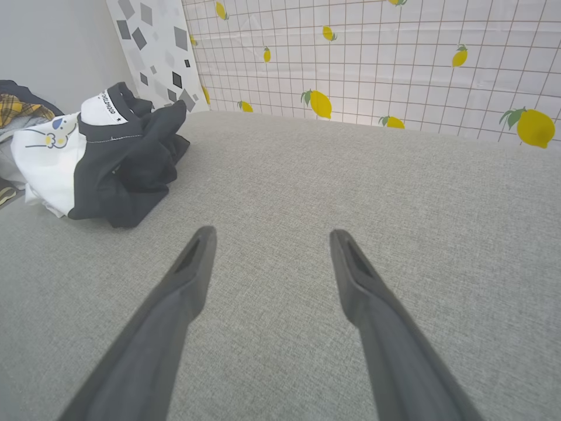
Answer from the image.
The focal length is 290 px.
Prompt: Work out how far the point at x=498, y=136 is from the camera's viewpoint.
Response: approx. 76.1 cm

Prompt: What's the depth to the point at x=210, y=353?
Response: approx. 18.3 cm

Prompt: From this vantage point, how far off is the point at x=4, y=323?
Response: approx. 23.5 cm

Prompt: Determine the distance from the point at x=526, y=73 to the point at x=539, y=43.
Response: approx. 6.3 cm

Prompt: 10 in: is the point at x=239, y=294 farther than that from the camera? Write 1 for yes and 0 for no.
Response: 0

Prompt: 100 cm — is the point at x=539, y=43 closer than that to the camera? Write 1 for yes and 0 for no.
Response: 1

